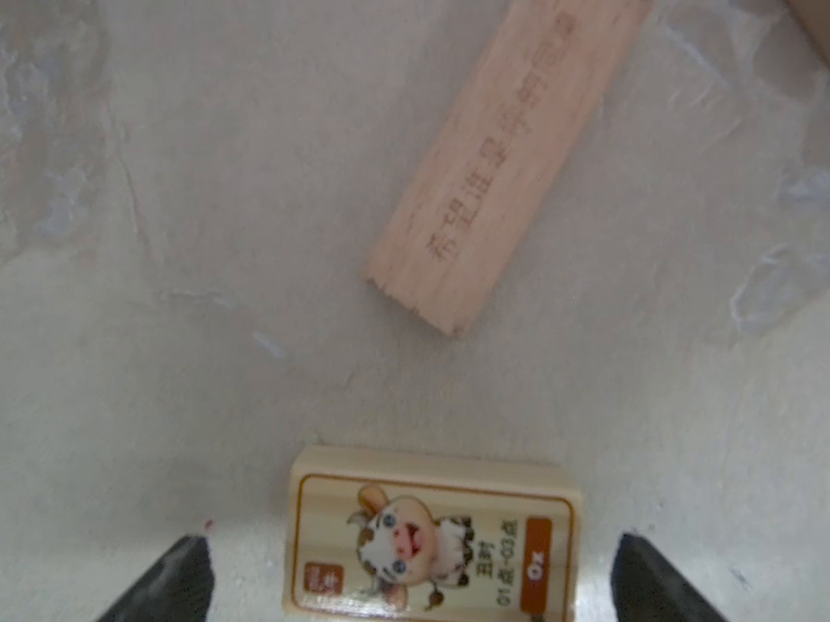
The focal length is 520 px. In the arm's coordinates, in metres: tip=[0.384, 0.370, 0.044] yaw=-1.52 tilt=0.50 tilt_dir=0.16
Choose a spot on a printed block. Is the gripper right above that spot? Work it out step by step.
Printed block: pixel (429, 544)
Spot straight below the gripper: (410, 547)
Offset right in the image: about 0.004 m
Offset up in the image: about 0.001 m
Image right, in the arm's axes = (cos(yaw), sin(yaw)) = (cos(-1.52), sin(-1.52)) = (0.051, -0.999)
Image up, in the arm's axes = (-sin(yaw), cos(yaw)) = (0.999, 0.051)
Move = offset right * image right + offset up * image up = 0.004 * (0.051, -0.999) + 0.001 * (0.999, 0.051) = (0.001, -0.004) m
Goal = tip + move = (0.384, 0.370) + (0.001, -0.004) = (0.385, 0.366) m
Distance to move = sqrt(0.001^2 + (-0.004)^2) = 0.004 m
Lined up (within 0.02 m)? 0.004 < 0.02, so yes
